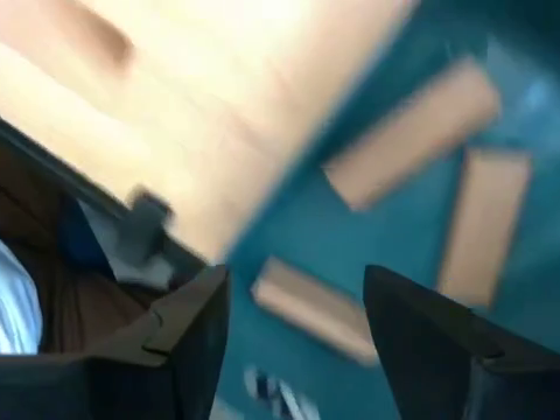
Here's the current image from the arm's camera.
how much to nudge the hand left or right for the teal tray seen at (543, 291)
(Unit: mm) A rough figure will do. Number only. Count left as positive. -118
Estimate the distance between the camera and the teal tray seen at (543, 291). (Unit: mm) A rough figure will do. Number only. 173
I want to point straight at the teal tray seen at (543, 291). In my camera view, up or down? down
